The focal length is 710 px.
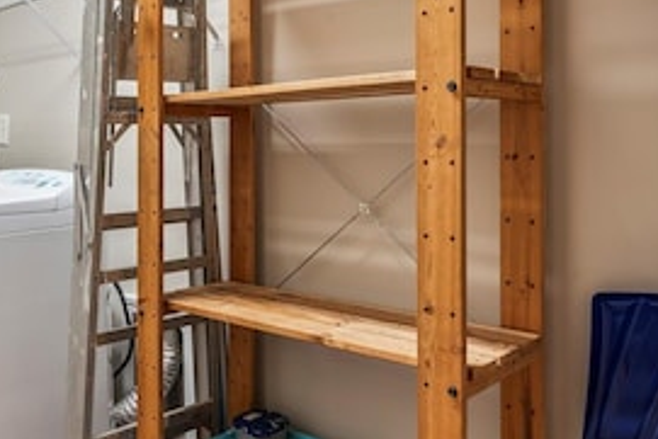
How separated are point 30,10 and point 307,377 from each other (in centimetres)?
181

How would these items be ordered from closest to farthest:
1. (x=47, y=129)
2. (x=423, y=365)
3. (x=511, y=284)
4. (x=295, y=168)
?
(x=423, y=365) < (x=511, y=284) < (x=295, y=168) < (x=47, y=129)

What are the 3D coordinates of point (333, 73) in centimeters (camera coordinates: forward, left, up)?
(178, -1, 37)

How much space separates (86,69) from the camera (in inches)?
68.4

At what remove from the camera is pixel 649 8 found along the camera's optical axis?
137 centimetres

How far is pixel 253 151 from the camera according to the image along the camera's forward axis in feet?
6.38

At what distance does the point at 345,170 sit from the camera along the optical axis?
1.79 metres

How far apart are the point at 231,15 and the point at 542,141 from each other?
90 cm

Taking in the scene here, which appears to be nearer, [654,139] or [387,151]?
[654,139]

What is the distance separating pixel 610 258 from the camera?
1464 mm

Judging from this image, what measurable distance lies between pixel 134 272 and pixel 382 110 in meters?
0.76

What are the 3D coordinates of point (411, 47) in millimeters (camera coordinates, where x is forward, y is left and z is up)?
(1646, -182, 403)

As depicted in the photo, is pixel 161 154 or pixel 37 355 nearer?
pixel 161 154

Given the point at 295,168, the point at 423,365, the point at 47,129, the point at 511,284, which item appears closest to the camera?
the point at 423,365

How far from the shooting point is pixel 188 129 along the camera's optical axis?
1.95m

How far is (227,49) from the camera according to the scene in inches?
77.2

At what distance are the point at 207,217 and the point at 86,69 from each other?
53 cm

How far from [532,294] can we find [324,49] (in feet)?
2.52

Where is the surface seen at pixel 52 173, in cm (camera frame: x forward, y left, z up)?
(223, 92, 15)

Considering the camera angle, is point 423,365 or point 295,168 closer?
point 423,365

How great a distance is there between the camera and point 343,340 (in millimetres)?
1422

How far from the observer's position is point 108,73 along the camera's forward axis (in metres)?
1.71

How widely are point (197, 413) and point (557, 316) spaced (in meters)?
1.00
